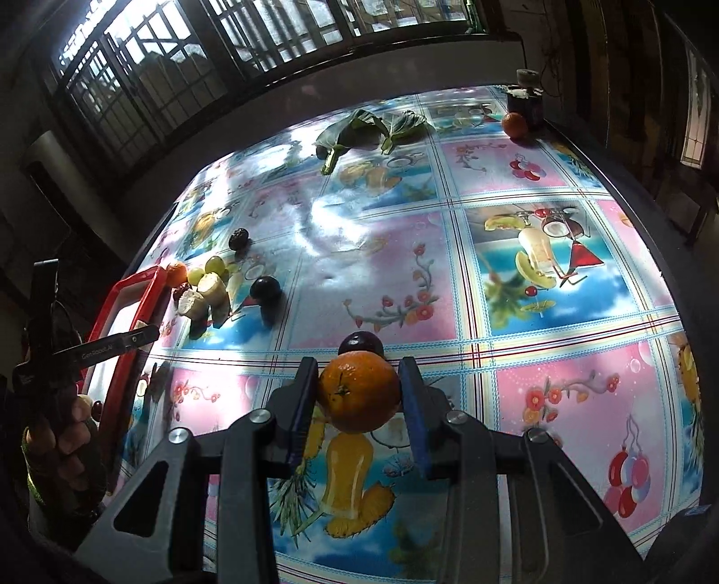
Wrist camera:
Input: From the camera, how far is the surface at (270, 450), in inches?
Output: about 2.7 in
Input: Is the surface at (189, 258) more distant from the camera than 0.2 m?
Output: yes
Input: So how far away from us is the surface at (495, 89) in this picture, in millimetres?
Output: about 364 mm
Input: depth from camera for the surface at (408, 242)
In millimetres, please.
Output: about 230 mm
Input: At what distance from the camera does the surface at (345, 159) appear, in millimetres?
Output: about 370 mm
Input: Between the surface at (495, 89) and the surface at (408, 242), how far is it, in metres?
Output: about 0.432 m
